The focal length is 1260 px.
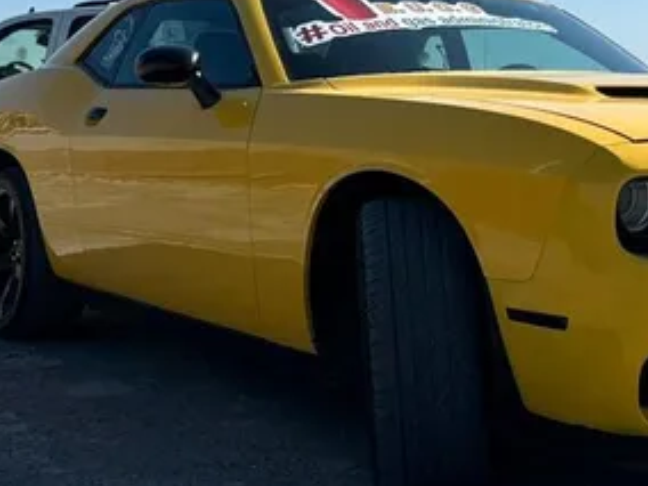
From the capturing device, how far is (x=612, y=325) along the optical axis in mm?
2507

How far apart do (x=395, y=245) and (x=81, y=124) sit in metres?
2.08

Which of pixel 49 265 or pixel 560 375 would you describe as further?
pixel 49 265

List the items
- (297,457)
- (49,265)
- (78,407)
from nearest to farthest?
(297,457)
(78,407)
(49,265)

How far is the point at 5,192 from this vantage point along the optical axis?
526cm

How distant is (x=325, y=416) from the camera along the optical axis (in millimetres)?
3904

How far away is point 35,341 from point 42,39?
4.23 meters

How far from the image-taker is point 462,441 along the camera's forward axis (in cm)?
288

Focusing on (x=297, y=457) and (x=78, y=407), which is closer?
(x=297, y=457)

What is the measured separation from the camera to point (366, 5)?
3.98 m

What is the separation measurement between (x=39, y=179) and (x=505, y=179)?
8.91 ft

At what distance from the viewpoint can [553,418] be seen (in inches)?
108

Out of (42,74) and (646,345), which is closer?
(646,345)

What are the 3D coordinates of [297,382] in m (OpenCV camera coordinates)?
(-0.08, 0.47, 4.38)

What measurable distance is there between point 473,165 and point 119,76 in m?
2.16

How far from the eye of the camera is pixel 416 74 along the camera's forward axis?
11.8 feet

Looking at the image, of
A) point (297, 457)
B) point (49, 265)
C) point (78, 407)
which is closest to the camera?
point (297, 457)

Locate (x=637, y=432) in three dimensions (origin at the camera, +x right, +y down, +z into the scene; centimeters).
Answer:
(65, 39, 260)

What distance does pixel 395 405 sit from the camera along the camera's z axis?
2.89 metres

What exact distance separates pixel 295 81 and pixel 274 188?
341 millimetres

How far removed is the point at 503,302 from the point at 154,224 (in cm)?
170

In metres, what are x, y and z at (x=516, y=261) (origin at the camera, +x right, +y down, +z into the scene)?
(0.41, 0.04, 2.66)

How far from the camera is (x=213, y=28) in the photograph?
13.4 ft
